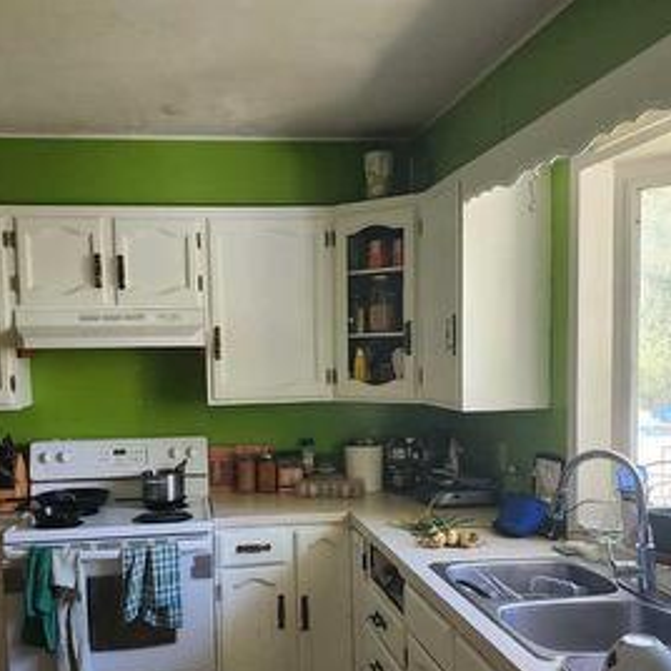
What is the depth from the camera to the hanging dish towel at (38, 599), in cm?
285.5
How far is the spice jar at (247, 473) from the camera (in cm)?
366.5
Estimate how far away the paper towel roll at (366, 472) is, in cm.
361.3
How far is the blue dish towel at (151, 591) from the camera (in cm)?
291.0
